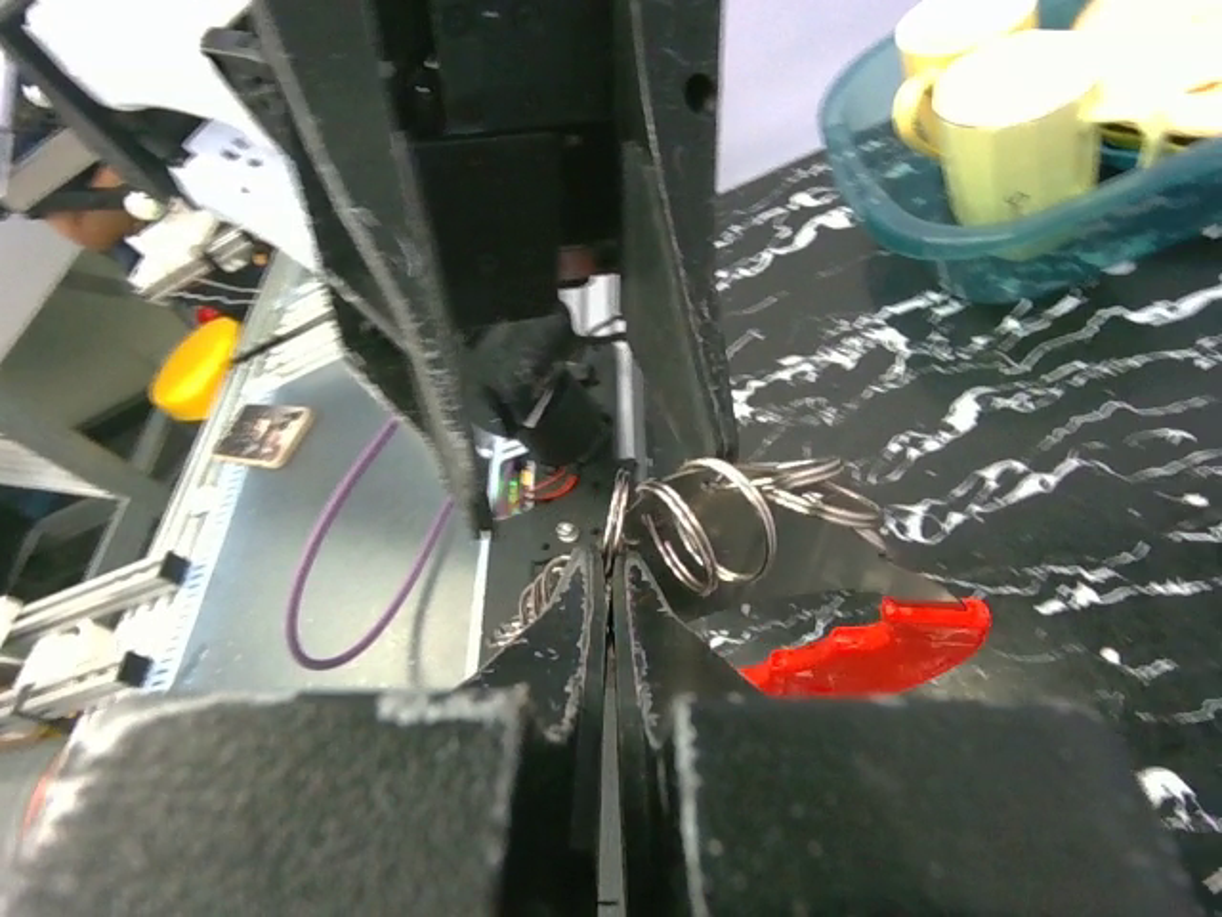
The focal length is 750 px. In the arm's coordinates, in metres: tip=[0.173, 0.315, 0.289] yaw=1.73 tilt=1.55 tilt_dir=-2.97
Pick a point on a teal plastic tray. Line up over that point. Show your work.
Teal plastic tray: pixel (1142, 211)
Spot straight below the gripper: (874, 845)
Error right in the picture ≈ 0.221 m
Error up in the picture ≈ 0.291 m
Picture right, in the arm's axes = (cos(yaw), sin(yaw)) = (cos(1.73), sin(1.73)) = (-0.159, 0.987)
Picture up, in the arm's axes = (-sin(yaw), cos(yaw)) = (-0.987, -0.159)
Move = error right × picture right + error up × picture up = 0.221 × (-0.159, 0.987) + 0.291 × (-0.987, -0.159) = (-0.322, 0.172) m
Target = tip + move = (0.173, 0.315) + (-0.322, 0.172) = (-0.149, 0.487) m
Length of the move = √((-0.322)² + 0.172²) = 0.365 m
Lined up before moving (within 0.02 m)? 0.365 ≥ 0.02, so no
